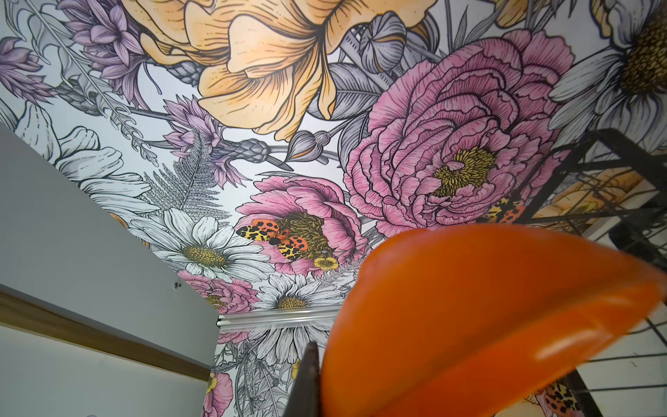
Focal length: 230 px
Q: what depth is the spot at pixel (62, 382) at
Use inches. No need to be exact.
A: Approximately 47 in
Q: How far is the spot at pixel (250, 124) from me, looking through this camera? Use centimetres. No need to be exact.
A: Approximately 32 cm
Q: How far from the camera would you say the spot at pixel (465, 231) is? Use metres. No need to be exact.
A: Approximately 0.07 m
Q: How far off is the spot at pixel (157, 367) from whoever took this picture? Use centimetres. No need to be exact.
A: Approximately 174 cm
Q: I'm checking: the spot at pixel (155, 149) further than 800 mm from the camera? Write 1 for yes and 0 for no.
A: 0
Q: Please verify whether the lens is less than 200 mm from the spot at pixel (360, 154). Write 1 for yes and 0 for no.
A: 0
